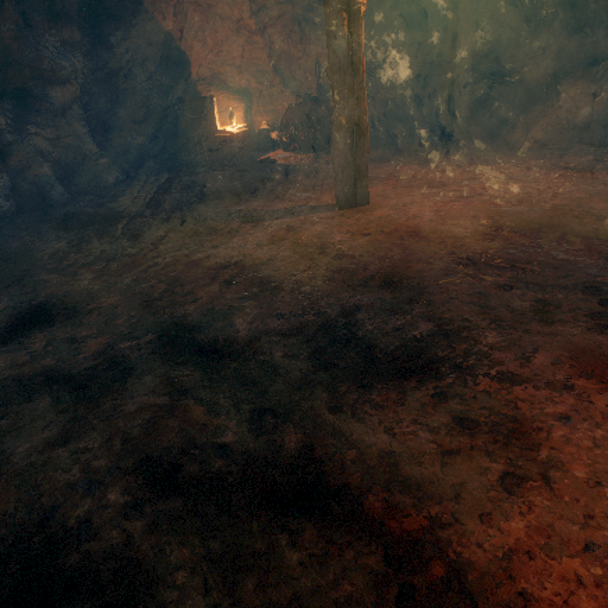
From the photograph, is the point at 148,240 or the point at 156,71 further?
the point at 156,71

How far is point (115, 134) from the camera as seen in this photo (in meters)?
12.9

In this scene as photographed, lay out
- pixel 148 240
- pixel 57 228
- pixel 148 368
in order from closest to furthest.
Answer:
pixel 148 368, pixel 148 240, pixel 57 228

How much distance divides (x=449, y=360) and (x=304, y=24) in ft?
46.1

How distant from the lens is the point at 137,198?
9.41 metres

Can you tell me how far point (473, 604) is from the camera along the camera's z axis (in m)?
2.18

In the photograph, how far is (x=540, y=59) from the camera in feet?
34.9

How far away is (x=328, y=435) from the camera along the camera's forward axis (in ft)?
10.2

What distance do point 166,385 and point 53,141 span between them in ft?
34.0

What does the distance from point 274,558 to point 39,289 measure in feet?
16.4

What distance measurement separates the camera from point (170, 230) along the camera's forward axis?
703 centimetres

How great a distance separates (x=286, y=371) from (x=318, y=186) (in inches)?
242

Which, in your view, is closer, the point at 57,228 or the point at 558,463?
the point at 558,463

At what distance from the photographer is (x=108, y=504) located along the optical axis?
264cm

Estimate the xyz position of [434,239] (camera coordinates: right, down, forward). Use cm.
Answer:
(164, -84, 589)

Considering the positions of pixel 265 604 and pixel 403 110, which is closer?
pixel 265 604

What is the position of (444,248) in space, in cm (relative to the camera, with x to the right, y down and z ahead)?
(166, -67, 556)

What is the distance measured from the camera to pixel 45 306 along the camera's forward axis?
5.29 m

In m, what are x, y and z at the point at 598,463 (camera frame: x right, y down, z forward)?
(1.65, 0.90, 2.72)

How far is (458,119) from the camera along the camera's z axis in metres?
11.4

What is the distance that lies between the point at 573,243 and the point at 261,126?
11.1m

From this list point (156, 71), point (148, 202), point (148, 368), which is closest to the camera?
point (148, 368)

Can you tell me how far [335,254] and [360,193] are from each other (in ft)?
6.81
